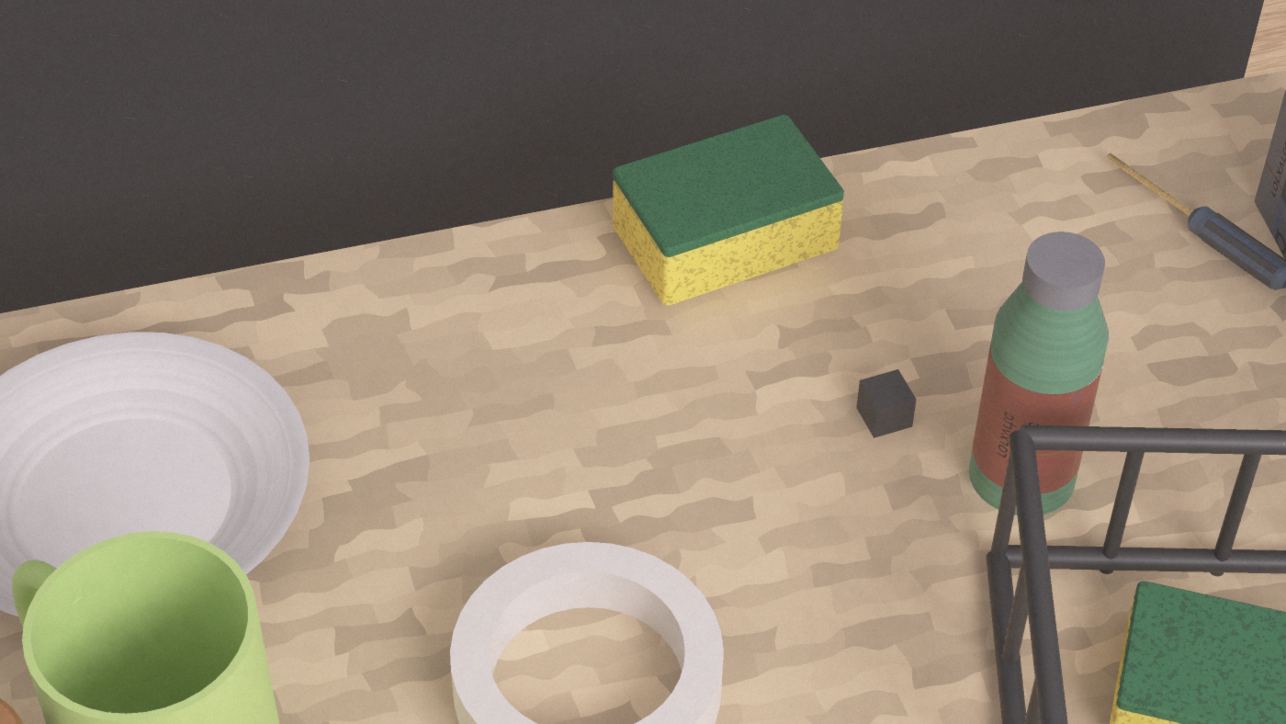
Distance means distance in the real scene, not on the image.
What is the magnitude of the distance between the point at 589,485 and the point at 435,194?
323mm

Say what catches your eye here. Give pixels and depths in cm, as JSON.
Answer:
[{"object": "mug", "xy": [144, 635], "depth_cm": 87.5}, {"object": "bottle", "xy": [1043, 365], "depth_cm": 92.1}]

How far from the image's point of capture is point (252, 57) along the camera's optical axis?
117.1 centimetres

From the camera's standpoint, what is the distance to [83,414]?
39.90 inches

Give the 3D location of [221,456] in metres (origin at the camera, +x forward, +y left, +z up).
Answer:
(1.002, 0.179, -0.040)

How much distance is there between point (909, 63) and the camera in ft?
4.27

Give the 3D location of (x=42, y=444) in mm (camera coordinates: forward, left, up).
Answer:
(1004, 256, -35)

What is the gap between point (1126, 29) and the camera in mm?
1327

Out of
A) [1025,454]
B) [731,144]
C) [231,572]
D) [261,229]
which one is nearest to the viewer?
[231,572]

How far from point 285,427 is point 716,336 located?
0.650ft

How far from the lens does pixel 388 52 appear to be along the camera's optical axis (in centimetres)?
119.3

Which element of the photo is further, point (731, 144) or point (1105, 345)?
point (731, 144)

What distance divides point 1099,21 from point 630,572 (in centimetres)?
53.5

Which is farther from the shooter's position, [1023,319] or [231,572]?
[1023,319]

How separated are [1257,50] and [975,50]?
1.41 meters

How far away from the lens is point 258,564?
969 mm

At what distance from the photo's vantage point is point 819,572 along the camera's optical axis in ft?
3.18

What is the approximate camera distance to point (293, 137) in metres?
1.22
